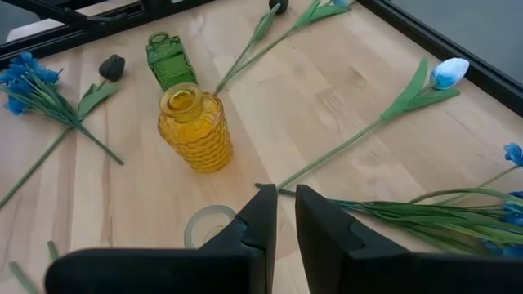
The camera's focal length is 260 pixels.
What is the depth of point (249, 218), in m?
0.073
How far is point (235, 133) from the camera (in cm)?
35.4
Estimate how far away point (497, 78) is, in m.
0.323
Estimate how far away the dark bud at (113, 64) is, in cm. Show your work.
Actual size ≈ 4.4 cm
Edges: (107, 78), (118, 55)
Size in pixels = √((118 − 107)² + (78 − 55)²) = 25 px
Depth = focal length × actual size ÷ size in pixels = 260 × 4.4 ÷ 25 = 45.8 cm
